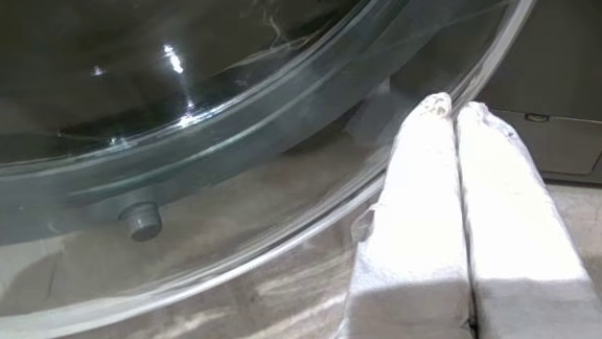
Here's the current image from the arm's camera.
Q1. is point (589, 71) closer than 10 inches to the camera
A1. no

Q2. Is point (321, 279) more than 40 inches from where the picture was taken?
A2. no

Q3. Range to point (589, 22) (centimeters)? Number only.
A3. 53.7

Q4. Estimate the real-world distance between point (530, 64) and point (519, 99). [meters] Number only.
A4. 0.053

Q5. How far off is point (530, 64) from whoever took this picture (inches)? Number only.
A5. 23.5

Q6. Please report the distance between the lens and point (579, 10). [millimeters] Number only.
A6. 528

